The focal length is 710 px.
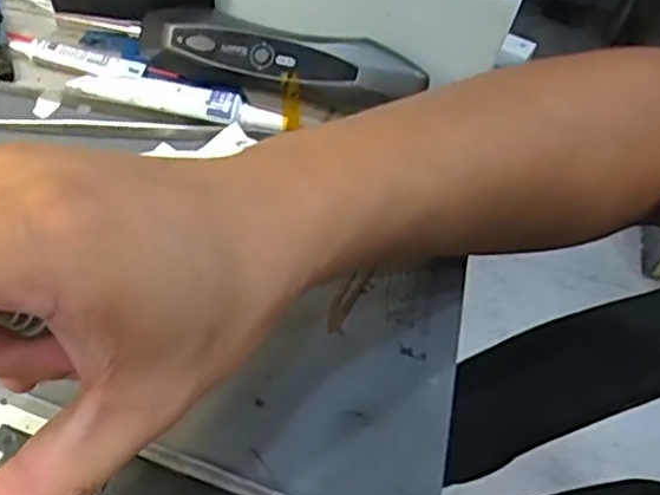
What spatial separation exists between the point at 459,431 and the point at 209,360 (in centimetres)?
33.1

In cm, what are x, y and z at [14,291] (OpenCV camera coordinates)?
(-5.7, 0.8, 12.0)

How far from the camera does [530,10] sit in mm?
1878

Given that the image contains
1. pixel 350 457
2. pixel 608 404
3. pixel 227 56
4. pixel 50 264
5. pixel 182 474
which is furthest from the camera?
pixel 608 404

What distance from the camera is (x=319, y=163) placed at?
0.20 meters

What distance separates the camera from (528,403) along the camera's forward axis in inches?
17.61

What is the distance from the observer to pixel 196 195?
0.515 ft

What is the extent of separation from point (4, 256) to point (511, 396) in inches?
14.98

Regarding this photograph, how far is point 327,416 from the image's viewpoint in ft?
0.85

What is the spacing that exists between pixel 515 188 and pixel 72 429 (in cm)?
16.2

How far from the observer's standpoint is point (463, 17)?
1.154 ft

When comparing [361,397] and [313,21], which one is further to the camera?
[313,21]

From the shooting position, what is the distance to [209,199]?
161mm

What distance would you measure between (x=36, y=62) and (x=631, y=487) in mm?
588

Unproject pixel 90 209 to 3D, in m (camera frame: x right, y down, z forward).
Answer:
(-0.046, -0.007, 0.129)

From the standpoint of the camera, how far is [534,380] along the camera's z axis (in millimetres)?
447

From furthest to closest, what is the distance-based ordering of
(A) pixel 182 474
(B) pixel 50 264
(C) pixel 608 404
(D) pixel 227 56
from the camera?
(C) pixel 608 404 > (D) pixel 227 56 > (A) pixel 182 474 > (B) pixel 50 264

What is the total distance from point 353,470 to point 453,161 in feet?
0.36

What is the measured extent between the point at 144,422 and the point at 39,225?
0.05 metres

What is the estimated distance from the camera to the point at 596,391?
440 mm

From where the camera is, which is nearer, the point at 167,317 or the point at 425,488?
the point at 167,317

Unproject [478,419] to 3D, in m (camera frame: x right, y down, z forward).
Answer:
(0.089, 0.106, 0.455)
